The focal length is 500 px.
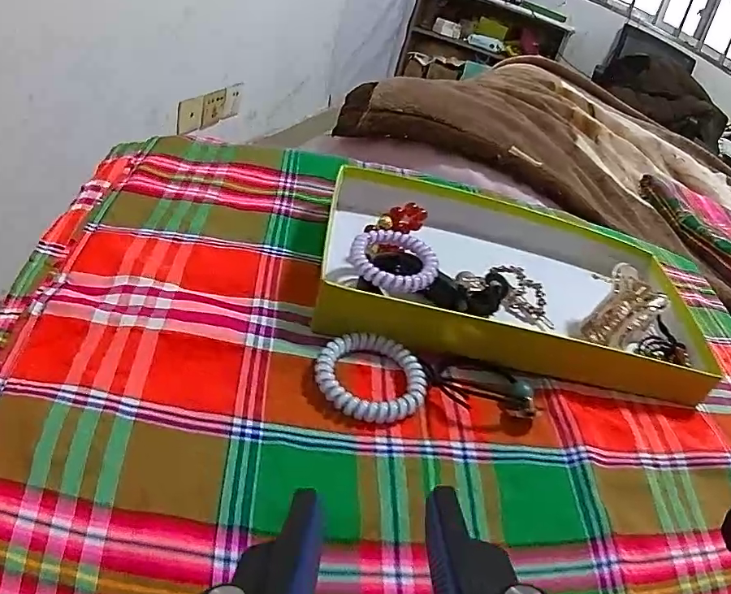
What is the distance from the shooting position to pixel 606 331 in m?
0.29

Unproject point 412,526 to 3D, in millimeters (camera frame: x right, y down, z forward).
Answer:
(19, 93, 189)

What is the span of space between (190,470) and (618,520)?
20.4 cm

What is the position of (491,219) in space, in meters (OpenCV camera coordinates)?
(0.098, -0.062, 0.382)

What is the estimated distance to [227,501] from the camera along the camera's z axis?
0.18 metres

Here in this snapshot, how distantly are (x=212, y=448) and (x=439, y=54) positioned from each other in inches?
95.52

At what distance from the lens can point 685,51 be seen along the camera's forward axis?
6.483 feet

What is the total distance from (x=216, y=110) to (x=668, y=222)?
1066 millimetres

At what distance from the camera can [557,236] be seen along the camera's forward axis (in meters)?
0.39

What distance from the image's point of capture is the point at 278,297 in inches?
10.97

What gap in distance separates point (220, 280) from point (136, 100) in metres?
0.86

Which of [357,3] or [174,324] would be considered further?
[357,3]

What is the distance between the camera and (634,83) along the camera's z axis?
195.2 centimetres

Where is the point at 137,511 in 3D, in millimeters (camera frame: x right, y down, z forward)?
(-89, 79, 165)

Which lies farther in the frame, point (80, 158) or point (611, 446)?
point (80, 158)

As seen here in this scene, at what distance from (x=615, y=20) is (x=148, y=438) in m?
2.82

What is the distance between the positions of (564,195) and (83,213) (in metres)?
0.48

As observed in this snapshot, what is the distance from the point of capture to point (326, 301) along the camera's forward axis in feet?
0.82

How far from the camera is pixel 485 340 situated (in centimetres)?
25.9

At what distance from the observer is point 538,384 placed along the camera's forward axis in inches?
10.66

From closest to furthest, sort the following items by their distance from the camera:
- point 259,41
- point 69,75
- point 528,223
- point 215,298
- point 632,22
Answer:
point 215,298 < point 528,223 < point 69,75 < point 259,41 < point 632,22

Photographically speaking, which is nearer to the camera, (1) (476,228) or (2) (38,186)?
(1) (476,228)

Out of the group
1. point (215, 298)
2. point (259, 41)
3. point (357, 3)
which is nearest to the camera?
point (215, 298)
